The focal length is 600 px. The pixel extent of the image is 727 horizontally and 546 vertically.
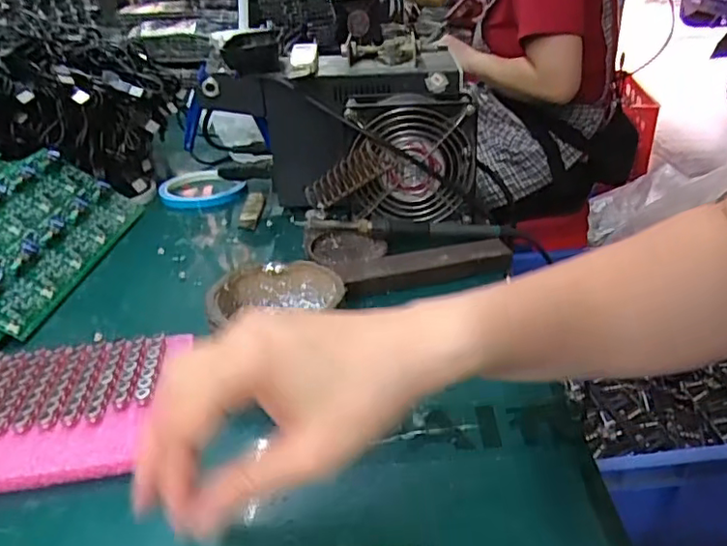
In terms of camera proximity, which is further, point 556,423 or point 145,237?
point 145,237

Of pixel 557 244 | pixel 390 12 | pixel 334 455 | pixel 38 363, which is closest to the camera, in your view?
pixel 334 455

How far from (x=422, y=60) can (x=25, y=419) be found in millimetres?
427

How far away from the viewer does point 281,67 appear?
567 millimetres

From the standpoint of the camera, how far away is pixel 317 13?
3.504 ft

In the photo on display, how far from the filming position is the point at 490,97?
3.599ft

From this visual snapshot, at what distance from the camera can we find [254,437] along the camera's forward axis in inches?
9.81

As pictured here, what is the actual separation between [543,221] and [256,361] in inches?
40.21

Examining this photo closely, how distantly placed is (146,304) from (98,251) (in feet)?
0.325

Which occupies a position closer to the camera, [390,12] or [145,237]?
[145,237]

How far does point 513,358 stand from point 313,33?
3.134ft

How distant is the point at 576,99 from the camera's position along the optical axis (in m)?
1.026

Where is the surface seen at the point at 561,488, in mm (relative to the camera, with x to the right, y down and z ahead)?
(103, 111, 308)

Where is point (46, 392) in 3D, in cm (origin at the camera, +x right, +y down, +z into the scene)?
(-18.3, 6.9, 36.8)

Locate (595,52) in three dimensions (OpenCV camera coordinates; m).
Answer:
(0.404, -0.385, 0.993)

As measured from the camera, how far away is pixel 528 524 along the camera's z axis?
11.47 inches

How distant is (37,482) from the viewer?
1.067ft

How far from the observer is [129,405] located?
1.179 ft

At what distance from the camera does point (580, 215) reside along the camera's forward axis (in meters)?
1.190

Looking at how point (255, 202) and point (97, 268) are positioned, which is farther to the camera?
point (255, 202)

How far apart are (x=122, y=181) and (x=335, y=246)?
10.19 inches

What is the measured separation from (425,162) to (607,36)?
27.14 inches

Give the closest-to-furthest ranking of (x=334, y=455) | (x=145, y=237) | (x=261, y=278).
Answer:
(x=334, y=455), (x=261, y=278), (x=145, y=237)
